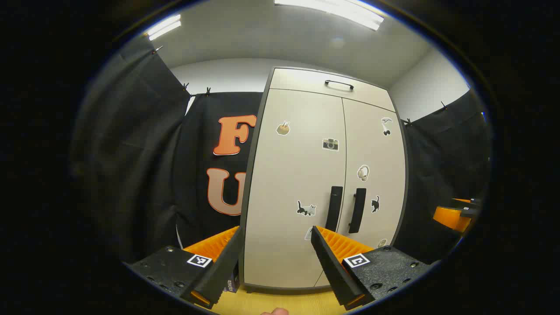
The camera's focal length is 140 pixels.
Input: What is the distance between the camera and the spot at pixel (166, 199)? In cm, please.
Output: 61.4cm.
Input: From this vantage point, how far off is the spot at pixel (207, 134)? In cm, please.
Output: 85.1cm.
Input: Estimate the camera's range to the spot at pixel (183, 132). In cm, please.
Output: 76.7cm.
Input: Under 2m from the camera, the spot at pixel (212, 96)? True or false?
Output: True.
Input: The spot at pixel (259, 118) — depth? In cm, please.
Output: 40.0cm.
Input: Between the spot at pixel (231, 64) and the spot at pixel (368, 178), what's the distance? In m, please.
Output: 2.112m.
